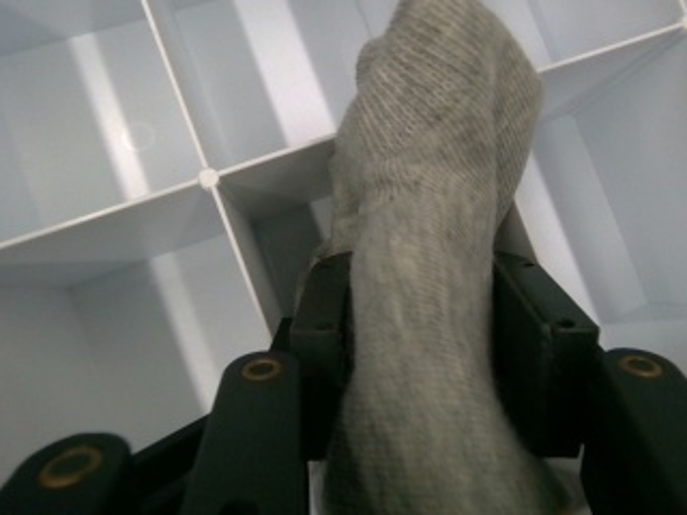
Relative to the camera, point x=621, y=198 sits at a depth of 14.8cm.
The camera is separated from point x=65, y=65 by 14.9cm.
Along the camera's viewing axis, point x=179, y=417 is 14.2cm out.
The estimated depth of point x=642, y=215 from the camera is 14.1cm.
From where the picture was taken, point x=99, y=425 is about 13.8cm away.
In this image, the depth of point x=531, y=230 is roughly 15.2cm.
